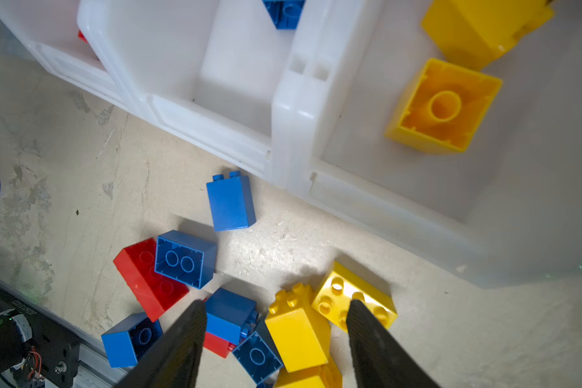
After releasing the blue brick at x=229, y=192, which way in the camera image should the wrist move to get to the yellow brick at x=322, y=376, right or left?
Right
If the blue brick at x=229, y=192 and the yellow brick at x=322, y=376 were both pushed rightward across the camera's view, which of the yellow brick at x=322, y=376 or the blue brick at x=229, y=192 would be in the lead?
The yellow brick
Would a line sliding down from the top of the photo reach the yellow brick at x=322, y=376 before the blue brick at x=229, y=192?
No
